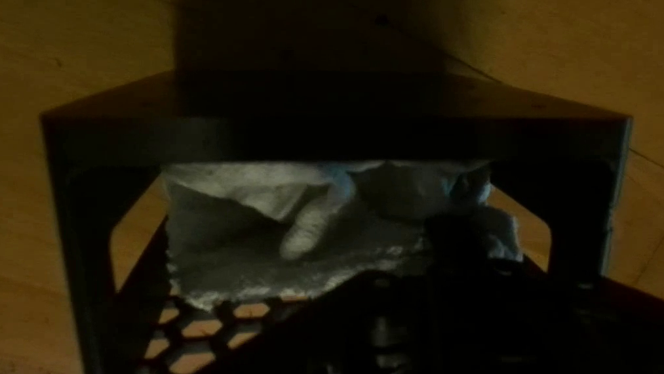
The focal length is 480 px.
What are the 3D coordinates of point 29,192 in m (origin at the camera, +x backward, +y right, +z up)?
(-0.240, -0.144, -0.003)

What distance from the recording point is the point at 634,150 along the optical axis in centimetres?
26.1

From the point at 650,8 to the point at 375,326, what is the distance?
0.764ft

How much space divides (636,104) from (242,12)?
0.697 feet

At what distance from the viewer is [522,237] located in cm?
27.3

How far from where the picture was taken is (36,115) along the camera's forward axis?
22.9cm

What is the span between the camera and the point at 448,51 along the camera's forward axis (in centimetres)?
23.6

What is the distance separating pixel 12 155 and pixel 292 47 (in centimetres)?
14.0

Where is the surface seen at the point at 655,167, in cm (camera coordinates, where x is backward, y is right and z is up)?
(-26.6, 18.6, 1.1)

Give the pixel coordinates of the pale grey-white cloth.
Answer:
(234, 253)

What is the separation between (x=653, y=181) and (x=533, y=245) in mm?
78

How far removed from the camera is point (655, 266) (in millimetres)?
287

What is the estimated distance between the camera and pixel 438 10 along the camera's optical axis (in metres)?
0.229

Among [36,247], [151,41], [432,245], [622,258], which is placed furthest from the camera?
[622,258]

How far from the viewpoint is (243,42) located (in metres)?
0.227

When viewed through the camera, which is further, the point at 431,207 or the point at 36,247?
the point at 36,247

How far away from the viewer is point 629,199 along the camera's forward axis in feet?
0.888

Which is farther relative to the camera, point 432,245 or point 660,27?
point 660,27
